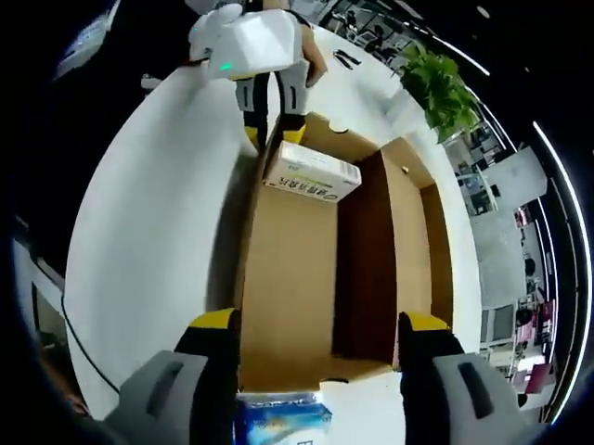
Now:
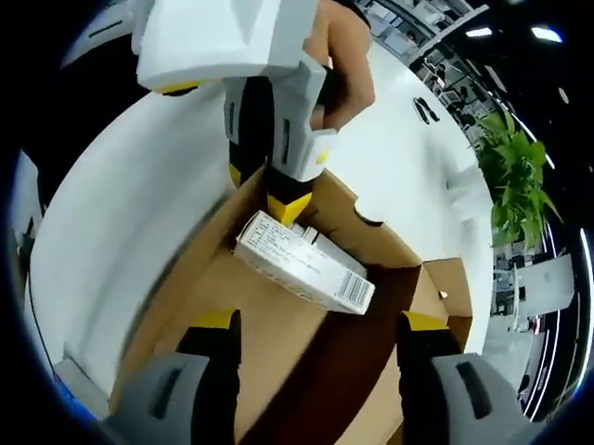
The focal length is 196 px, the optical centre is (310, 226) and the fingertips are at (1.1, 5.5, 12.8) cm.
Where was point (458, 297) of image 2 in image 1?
[416, 169]
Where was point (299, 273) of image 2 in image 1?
[315, 165]
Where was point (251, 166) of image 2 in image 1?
[262, 123]
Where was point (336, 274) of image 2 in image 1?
[335, 163]
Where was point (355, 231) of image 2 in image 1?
[334, 141]
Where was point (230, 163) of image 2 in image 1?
[246, 126]
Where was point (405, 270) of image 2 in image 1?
[372, 156]
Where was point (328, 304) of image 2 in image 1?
[337, 190]
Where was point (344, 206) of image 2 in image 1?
[323, 127]
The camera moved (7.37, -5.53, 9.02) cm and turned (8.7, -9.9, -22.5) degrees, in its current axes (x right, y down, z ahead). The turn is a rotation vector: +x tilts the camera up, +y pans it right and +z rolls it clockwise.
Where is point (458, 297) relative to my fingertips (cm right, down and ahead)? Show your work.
Same point in image 1: (416, 169)
Lens distortion: too large to triangulate
Depth ≈ 17.2 cm
Right of the camera ≈ 17.5 cm
Down from the camera ≈ 8.4 cm
Offset = (right, down, depth) - fingertips = (17.5, 8.4, 17.2) - (1.1, 5.5, 12.8) = (16.4, 2.9, 4.4) cm
Between the fingers? no
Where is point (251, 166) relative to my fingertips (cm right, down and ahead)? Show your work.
Same point in image 1: (262, 123)
Lens distortion: large, but it has little effect on this depth
Without the rotation = (262, 123) rotated by (-8.7, 9.9, 22.5) degrees = (332, 155)
Shift in x = 332 - 251 = 81 px
Pixels from centre = 332 - 310 = 22 px
Depth = (focal length * move right - pixels from centre * move ahead) / shift = (196 * 7.37 - 22 * 9.02) / 81 = (1444.52 - 198.44) / 81 = 1246.08 / 81 = 15.4 cm
Right of the camera ≈ -4.9 cm
Down from the camera ≈ -5.0 cm
Offset = (right, down, depth) - fingertips = (-4.9, -5.0, 15.4) - (1.1, 5.5, 12.8) = (-6.0, -10.5, 2.6) cm
Between the fingers? no
